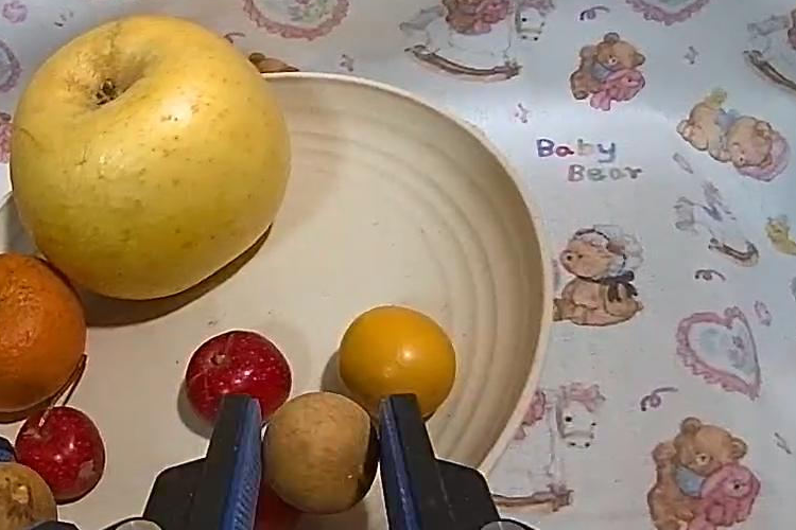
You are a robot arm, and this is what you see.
Q: Which horizontal direction in the frame leads the cream plate @ x=404, y=206 to the big yellow apple?
A: left
Q: is the big yellow apple narrow enough for a gripper opening of 200 mm?
A: Yep.
